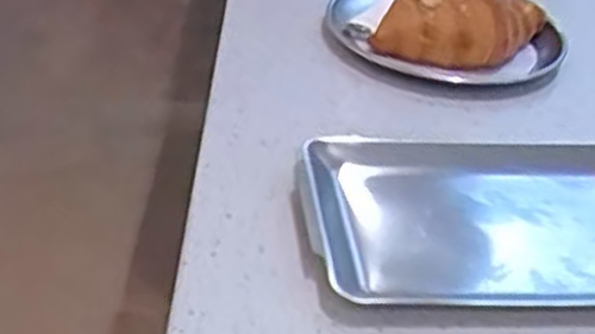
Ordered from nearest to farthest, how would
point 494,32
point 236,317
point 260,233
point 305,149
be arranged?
point 236,317 < point 260,233 < point 305,149 < point 494,32

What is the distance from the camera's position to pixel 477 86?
606 millimetres

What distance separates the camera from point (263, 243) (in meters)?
0.454

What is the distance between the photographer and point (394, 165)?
1.686ft

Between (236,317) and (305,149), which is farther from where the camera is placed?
(305,149)

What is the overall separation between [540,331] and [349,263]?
9.4 centimetres

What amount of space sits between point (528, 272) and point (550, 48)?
0.803 ft

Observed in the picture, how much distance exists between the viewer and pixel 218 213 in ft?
1.554

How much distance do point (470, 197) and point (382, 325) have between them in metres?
0.113

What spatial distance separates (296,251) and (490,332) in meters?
0.097

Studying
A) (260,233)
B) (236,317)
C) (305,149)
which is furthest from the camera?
(305,149)

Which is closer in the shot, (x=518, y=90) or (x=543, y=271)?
(x=543, y=271)

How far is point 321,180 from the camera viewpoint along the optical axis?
1.635ft

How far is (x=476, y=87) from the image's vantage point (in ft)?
1.977

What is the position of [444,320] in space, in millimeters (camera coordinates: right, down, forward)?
(66, 69, 421)

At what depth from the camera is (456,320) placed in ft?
1.387

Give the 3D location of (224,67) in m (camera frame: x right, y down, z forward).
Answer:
(-0.047, -0.065, 0.601)

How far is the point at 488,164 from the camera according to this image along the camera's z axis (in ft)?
1.746

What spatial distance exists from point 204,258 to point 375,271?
8.5 centimetres

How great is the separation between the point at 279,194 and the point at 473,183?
106 mm

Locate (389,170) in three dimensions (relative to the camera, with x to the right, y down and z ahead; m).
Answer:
(0.051, 0.002, 0.513)

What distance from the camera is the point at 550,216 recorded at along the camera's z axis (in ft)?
1.642

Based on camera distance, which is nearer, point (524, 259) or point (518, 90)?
point (524, 259)
